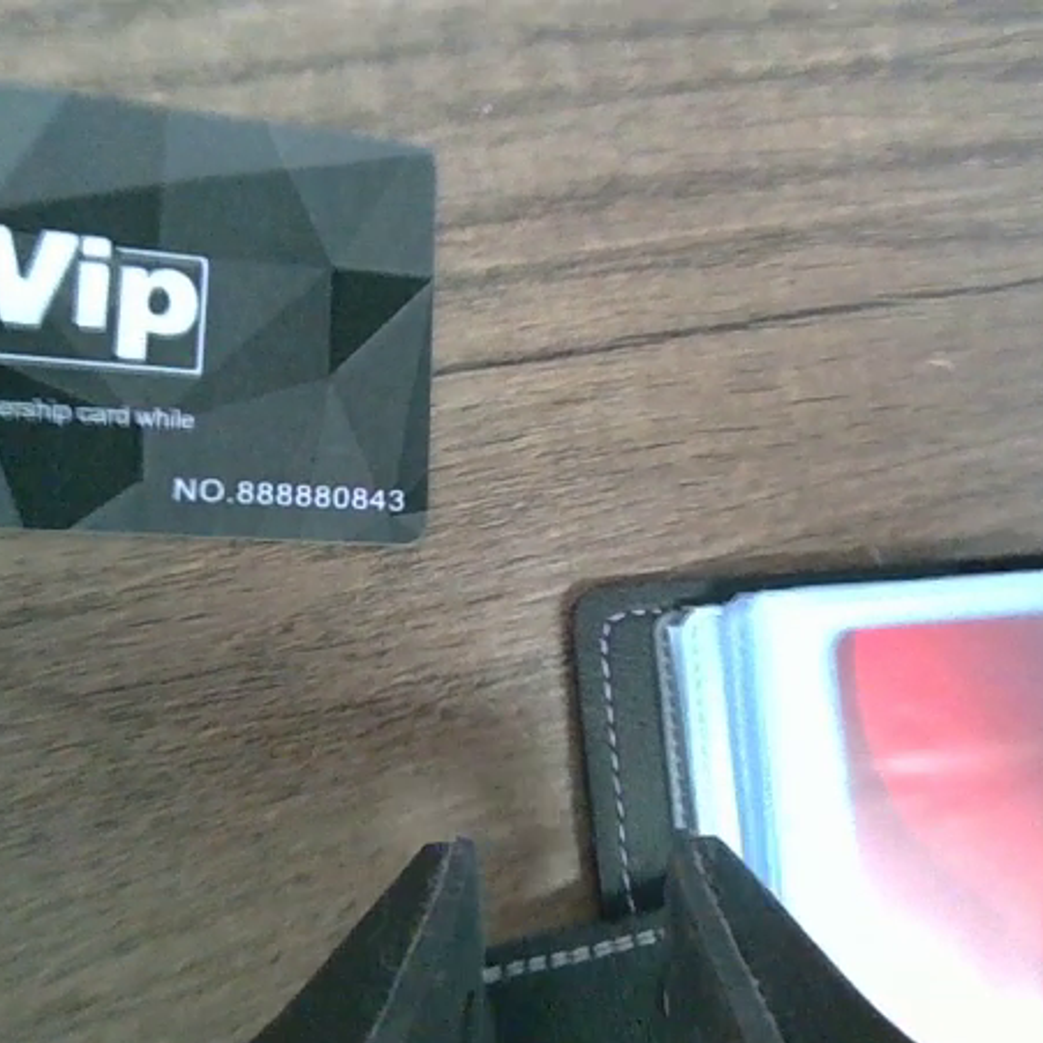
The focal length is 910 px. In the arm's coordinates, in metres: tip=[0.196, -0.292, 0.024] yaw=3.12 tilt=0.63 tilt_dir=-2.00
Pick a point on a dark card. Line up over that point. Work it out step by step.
Dark card: pixel (109, 317)
Spot straight below the gripper: (531, 860)
Offset right in the picture ≈ -0.051 m
Offset up in the picture ≈ 0.065 m
Picture right, in the arm's axes = (cos(yaw), sin(yaw)) = (cos(3.12), sin(3.12)) = (-1.000, 0.022)
Picture up, in the arm's axes = (-sin(yaw), cos(yaw)) = (-0.022, -1.000)
Move = offset right × picture right + offset up × picture up = -0.051 × (-1.000, 0.022) + 0.065 × (-0.022, -1.000) = (0.050, -0.066) m
New position = tip + move = (0.196, -0.292) + (0.050, -0.066) = (0.246, -0.358) m
Length of the move = √(0.050² + (-0.066)²) = 0.083 m
Lined up to begin with (within 0.02 m)? 0.083 ≥ 0.02, so no
